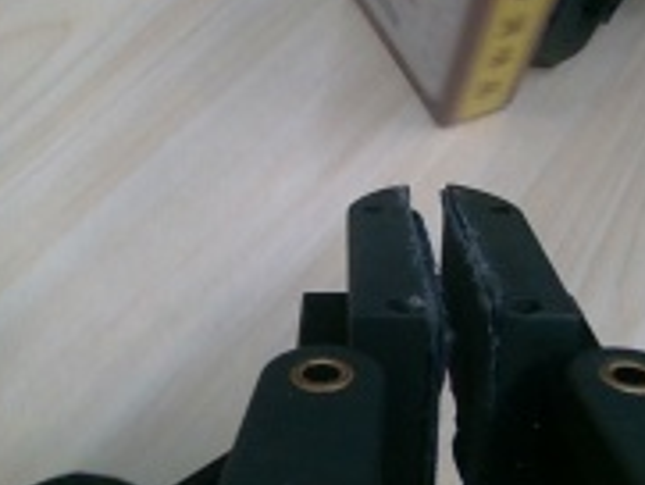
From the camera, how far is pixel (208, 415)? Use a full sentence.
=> The range from the camera to pixel (208, 415) is 6.6 inches.
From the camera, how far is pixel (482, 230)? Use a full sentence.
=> The range from the camera to pixel (482, 230) is 3.8 inches.
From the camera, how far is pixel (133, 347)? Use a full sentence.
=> The range from the camera to pixel (133, 347) is 6.8 inches.
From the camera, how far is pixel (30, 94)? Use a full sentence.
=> The range from the camera to pixel (30, 94) is 8.0 inches.
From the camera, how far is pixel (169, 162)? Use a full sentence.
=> The range from the camera to pixel (169, 162) is 7.8 inches.
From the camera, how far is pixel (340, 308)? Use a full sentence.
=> The range from the camera to pixel (340, 308) is 3.7 inches.
